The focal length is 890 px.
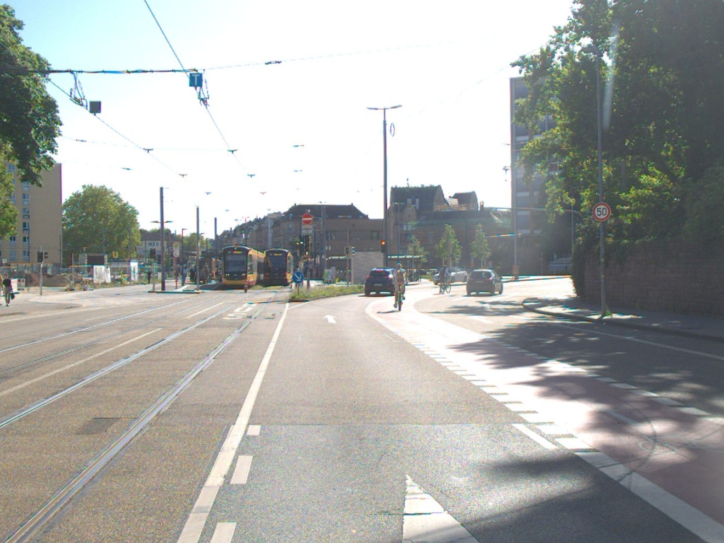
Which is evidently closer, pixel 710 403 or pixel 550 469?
pixel 550 469

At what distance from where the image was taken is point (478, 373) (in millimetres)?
13552

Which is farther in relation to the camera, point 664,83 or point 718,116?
point 664,83

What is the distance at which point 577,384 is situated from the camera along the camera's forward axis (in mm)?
12117

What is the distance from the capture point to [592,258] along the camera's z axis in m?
38.5

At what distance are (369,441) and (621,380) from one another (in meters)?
5.61

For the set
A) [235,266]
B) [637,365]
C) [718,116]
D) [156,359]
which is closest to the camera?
[637,365]

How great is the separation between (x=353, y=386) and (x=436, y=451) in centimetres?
443

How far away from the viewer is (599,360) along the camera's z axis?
50.8 feet

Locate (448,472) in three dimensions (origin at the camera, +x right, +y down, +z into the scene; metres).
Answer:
(0.67, 1.48, 6.84)

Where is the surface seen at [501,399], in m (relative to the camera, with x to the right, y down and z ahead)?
(1.69, 1.48, 10.77)

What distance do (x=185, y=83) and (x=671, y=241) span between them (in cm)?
1740

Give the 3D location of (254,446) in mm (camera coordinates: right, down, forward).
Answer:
(-960, 1495, 7956)

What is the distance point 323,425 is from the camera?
30.2 ft

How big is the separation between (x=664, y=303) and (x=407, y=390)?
21.2 metres

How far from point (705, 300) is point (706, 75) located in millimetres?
9059

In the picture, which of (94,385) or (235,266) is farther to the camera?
(235,266)

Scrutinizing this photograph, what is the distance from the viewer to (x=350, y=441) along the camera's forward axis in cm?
805

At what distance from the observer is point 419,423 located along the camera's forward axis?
360 inches

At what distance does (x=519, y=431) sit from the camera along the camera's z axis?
28.2 feet

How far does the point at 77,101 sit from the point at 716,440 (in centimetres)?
1780

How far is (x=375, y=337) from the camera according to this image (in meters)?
21.6

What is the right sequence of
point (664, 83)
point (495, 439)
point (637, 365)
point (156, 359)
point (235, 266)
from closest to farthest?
point (495, 439), point (637, 365), point (156, 359), point (664, 83), point (235, 266)
